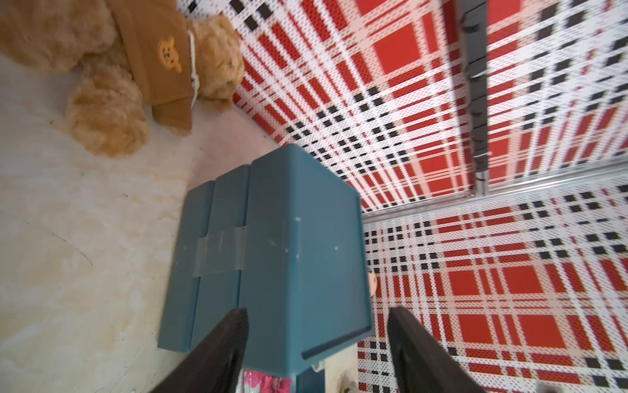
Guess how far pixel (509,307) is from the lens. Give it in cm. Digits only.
60.3
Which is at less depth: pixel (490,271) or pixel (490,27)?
pixel (490,27)
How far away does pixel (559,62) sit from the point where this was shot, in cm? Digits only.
38.5
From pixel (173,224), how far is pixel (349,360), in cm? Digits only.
61.0
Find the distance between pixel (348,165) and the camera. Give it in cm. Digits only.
70.1
